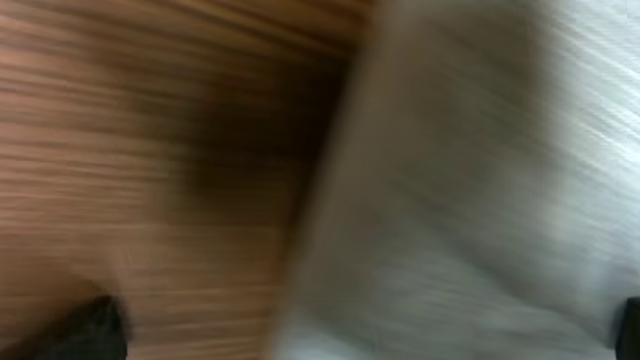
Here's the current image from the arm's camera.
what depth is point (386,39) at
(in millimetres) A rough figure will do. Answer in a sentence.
By my estimate, point (386,39) is 99 millimeters from the camera.
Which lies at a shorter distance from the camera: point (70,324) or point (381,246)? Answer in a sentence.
Point (70,324) and point (381,246) differ in depth, and the closer of them is point (70,324).
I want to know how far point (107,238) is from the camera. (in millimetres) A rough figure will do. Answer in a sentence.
In camera coordinates, point (107,238) has a depth of 97 millimeters.
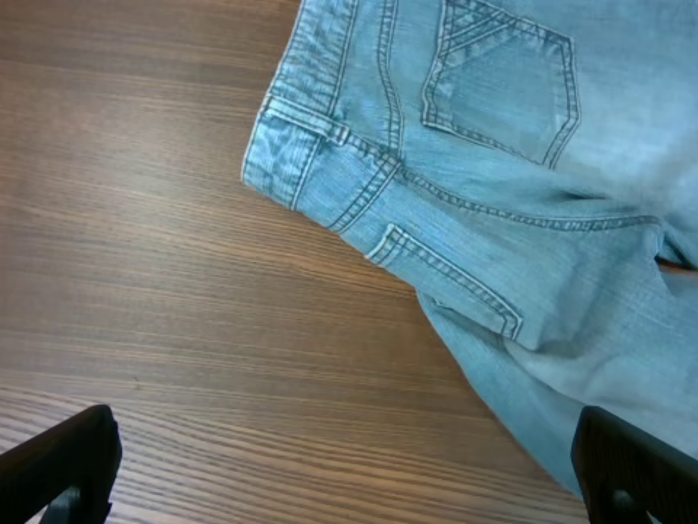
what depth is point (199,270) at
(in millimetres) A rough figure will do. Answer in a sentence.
By my estimate, point (199,270) is 349 millimeters from the camera.
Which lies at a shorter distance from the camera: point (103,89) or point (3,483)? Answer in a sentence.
Point (103,89) and point (3,483) differ in depth, and the closer of them is point (3,483).
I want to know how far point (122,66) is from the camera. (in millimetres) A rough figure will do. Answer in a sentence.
In camera coordinates, point (122,66) has a depth of 343 millimeters.
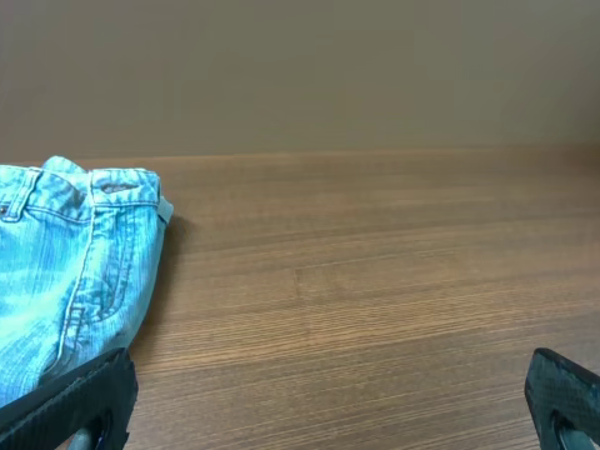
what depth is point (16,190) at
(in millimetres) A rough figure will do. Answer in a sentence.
By my estimate, point (16,190) is 367 millimeters from the camera.
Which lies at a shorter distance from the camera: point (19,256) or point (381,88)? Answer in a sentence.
Point (19,256) and point (381,88) differ in depth, and the closer of them is point (19,256).
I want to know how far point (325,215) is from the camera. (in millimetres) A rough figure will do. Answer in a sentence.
In camera coordinates, point (325,215) has a depth of 476 millimeters.
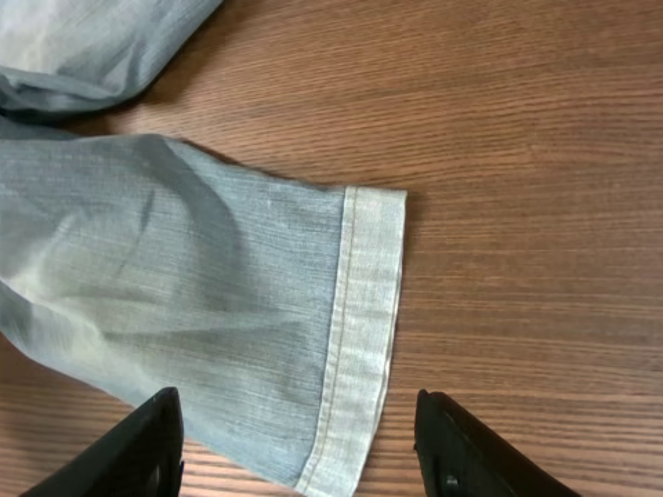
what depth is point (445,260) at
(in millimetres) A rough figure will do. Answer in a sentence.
By my estimate, point (445,260) is 253 millimeters from the camera.
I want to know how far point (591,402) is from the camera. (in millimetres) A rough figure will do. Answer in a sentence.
In camera coordinates, point (591,402) has a depth of 240 millimeters.
